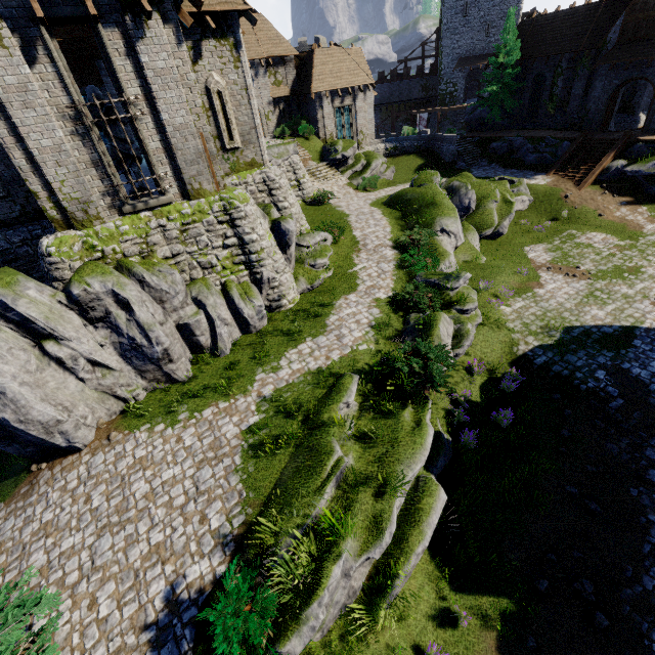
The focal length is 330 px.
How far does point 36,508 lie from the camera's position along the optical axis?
31.9 ft

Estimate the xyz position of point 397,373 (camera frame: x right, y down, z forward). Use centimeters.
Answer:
(233, 152, 1090)

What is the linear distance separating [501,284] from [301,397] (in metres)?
13.4

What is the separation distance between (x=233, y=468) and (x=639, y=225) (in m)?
28.7

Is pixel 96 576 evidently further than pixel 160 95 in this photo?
No

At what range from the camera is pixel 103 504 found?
9164 millimetres

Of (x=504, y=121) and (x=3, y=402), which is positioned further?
(x=504, y=121)

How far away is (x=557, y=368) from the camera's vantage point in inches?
517

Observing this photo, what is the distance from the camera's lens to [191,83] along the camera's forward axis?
10984 millimetres

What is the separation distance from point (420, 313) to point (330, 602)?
10.7 metres

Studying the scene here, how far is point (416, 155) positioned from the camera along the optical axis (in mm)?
36156

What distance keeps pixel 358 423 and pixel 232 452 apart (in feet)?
12.3

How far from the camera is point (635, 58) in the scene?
24.2 m

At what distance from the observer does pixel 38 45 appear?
8.91 m

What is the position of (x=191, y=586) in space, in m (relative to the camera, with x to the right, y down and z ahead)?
(-3.04, 5.82, 7.34)

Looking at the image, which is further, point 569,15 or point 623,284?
point 569,15

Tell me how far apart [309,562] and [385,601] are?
204 cm

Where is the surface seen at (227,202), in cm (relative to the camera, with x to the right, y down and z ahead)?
(-387, -486, 1270)

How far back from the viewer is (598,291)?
16672mm

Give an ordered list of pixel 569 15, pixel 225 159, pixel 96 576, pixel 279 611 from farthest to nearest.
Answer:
pixel 569 15 > pixel 225 159 > pixel 96 576 > pixel 279 611

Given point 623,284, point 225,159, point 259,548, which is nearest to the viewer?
point 259,548

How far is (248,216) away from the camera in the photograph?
1309 cm

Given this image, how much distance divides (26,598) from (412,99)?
65.2 metres
